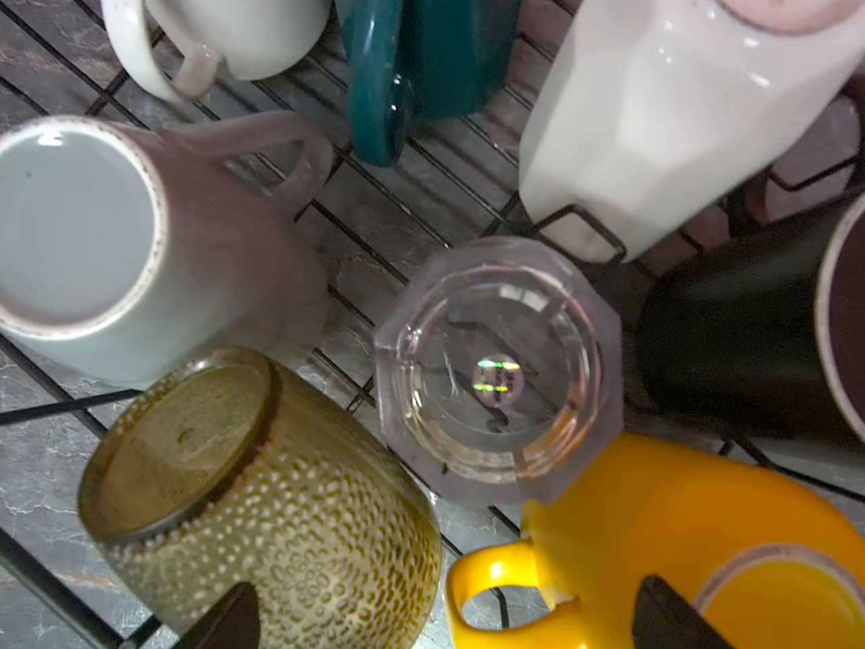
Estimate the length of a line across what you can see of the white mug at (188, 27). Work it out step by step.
True size ≈ 9.0 cm
Edges: (106, 27), (323, 27)
Apparent size = 323 − 106 = 217 px
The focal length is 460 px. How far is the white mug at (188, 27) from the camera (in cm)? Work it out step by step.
Depth = focal length × true size ÷ apparent size = 460 × 9.0 ÷ 217 = 19.1 cm
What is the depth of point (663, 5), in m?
0.108
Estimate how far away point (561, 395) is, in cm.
11.7
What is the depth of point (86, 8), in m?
0.244
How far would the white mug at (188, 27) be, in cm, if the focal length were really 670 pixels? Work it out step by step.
Depth = focal length × true size ÷ apparent size = 670 × 9.0 ÷ 217 = 27.8 cm
